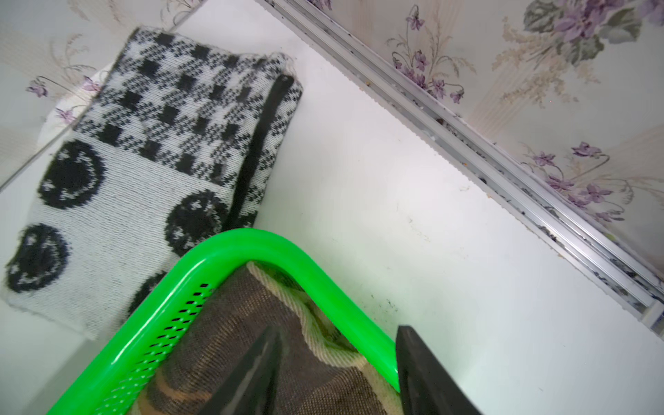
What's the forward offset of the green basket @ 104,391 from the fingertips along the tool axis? 2.0 cm.
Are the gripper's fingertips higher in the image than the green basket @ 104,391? Yes.
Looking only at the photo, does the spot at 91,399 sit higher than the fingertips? No.
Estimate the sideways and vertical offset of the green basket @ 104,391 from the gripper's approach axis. Left by 14.8 cm; down by 7.8 cm.
